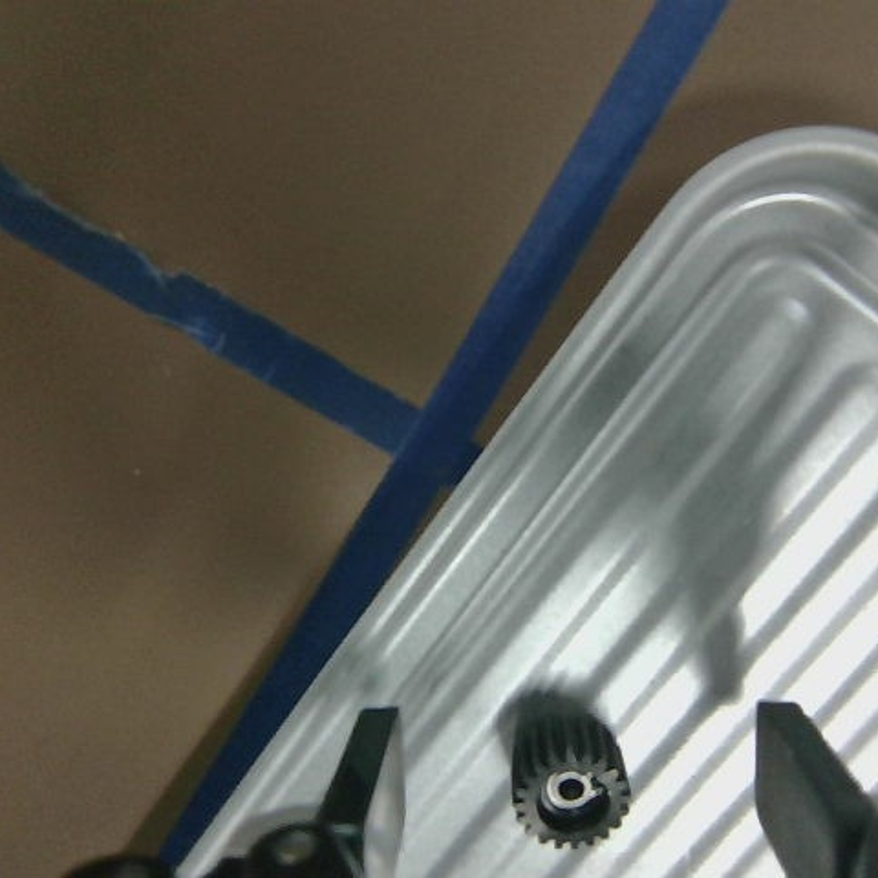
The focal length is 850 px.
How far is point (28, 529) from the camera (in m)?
0.154
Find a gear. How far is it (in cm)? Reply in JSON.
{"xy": [569, 778], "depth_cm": 15.5}
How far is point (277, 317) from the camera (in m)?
0.145
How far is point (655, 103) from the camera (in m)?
0.137
